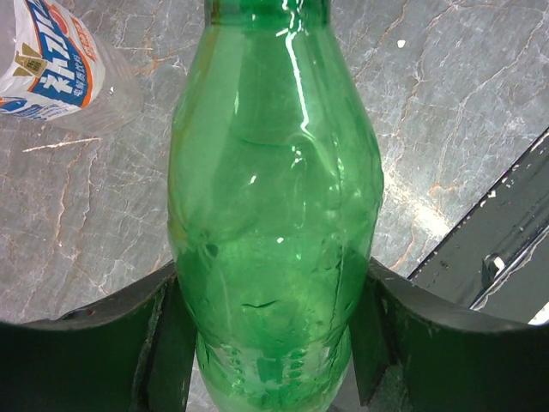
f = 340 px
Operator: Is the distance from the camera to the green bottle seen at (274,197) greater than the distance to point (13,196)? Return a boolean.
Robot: false
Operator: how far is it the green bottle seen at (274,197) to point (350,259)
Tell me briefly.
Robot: Close to 3.0 cm.
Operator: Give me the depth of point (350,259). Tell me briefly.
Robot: Close to 9.0 cm.
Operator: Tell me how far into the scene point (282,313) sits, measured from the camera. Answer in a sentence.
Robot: The camera is 8.4 cm from point (282,313).
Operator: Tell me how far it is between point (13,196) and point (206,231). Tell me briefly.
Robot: Best guess: 30.8 cm.
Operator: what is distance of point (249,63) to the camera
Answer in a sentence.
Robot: Its depth is about 7.0 cm.
